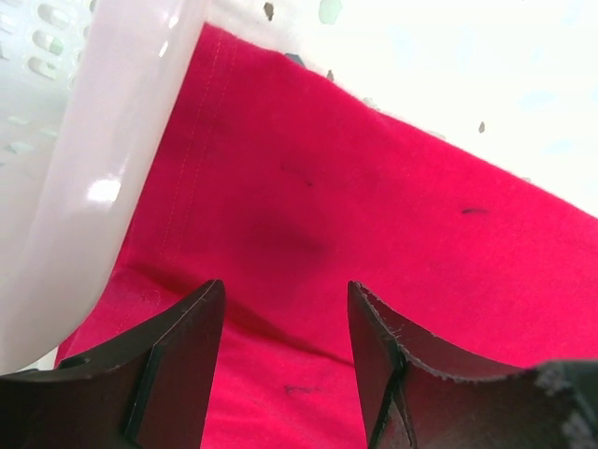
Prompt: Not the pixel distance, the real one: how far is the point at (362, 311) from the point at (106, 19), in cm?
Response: approximately 12.8 centimeters

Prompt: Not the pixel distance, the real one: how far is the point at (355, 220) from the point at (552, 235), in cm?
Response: approximately 9.9 centimeters

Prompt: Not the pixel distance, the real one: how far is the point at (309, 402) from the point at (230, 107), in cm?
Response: approximately 16.1 centimeters

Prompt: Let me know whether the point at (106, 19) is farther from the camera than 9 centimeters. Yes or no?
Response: yes

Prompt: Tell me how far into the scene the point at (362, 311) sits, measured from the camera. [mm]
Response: approximately 114 millimeters

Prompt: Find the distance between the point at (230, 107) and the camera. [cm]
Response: approximately 14.9 centimeters

